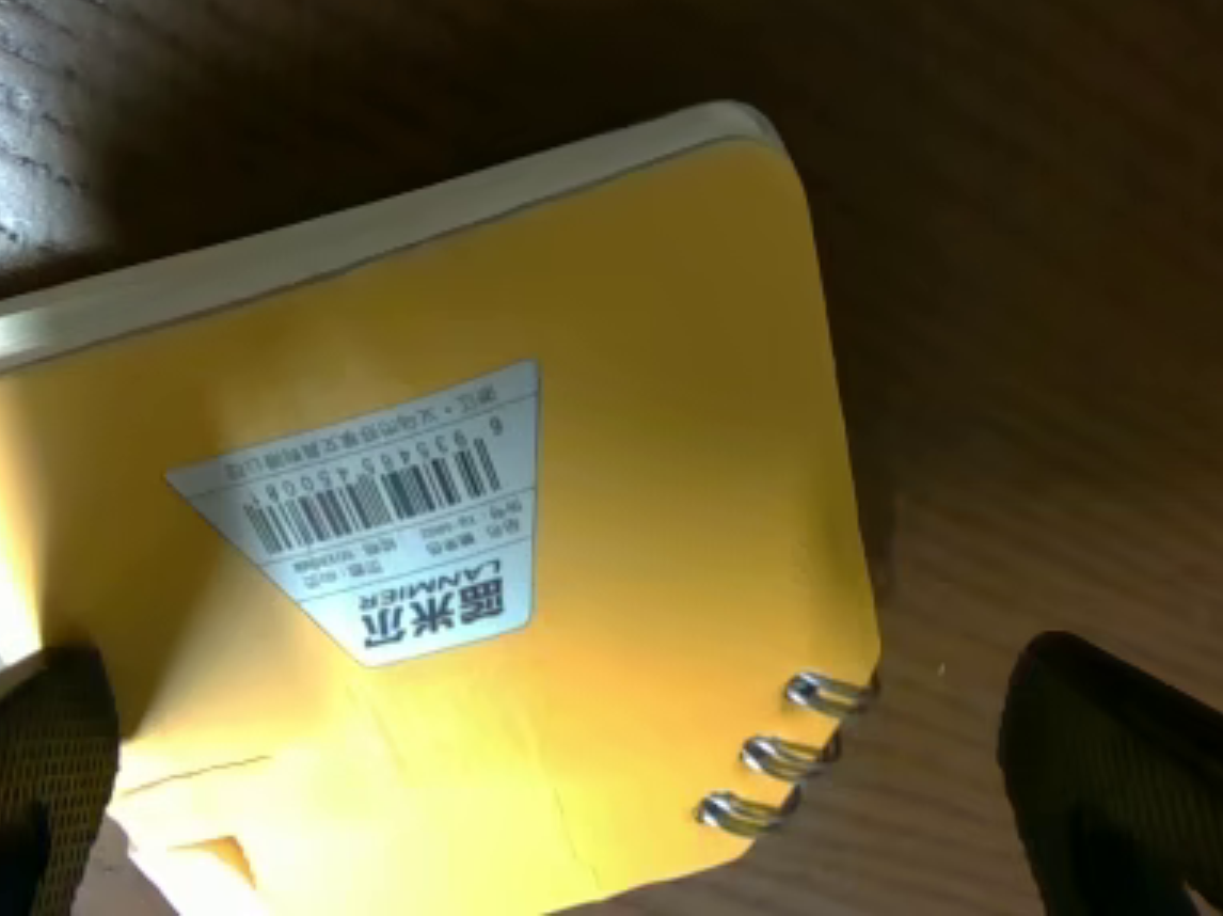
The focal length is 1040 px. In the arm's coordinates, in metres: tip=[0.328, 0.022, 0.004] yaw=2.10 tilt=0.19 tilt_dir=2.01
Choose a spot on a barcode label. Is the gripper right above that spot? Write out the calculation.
Barcode label: pixel (353, 504)
Going straight down, the gripper lands at: (532, 690)
Error right in the picture ≈ -0.016 m
Error up in the picture ≈ 0.023 m
Picture right, in the arm's axes = (cos(yaw), sin(yaw)) = (cos(2.10), sin(2.10)) = (-0.505, 0.863)
Picture up, in the arm's axes = (-sin(yaw), cos(yaw)) = (-0.863, -0.505)
Move = error right × picture right + error up × picture up = -0.016 × (-0.505, 0.863) + 0.023 × (-0.863, -0.505) = (-0.012, -0.025) m
Target = tip + move = (0.328, 0.022) + (-0.012, -0.025) = (0.316, -0.003) m
Distance to move = √((-0.012)² + (-0.025)²) = 0.028 m
Lined up (within 0.02 m)? 0.028 ≥ 0.02, so no
